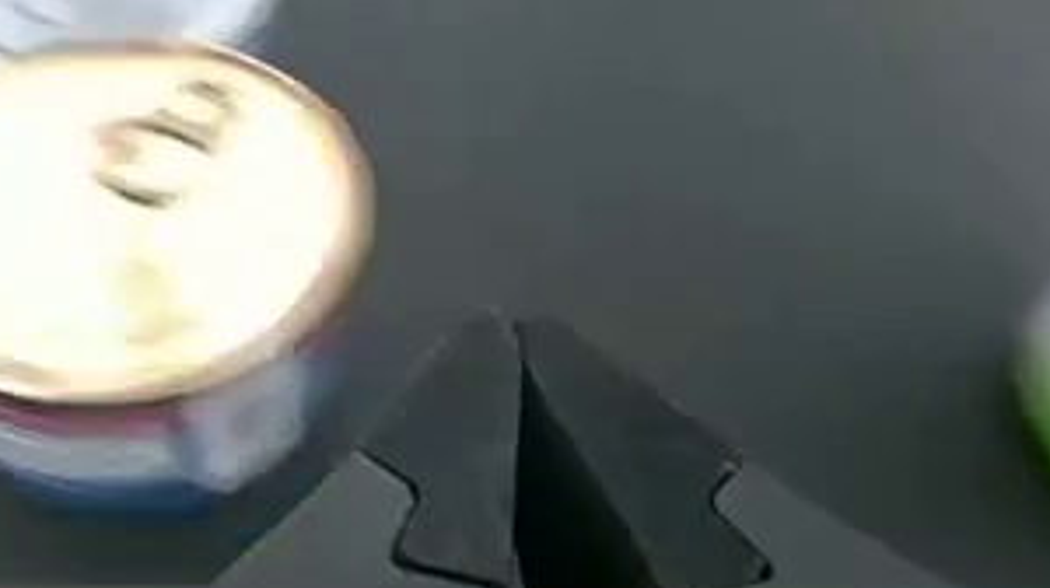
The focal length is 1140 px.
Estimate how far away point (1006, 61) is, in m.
0.32
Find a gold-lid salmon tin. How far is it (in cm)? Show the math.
Position in the image: (106, 215)
Opposite edges: (20, 480), (165, 45)
Size in the image = √((165 - 20)² + (480 - 45)²) = 459 px
Physical size ≈ 8.8 cm
Distance = focal length × physical size / size in the image = 1140 × 8.8 / 459 = 21.9 cm
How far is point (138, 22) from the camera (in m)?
0.26
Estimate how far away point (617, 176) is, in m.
0.28
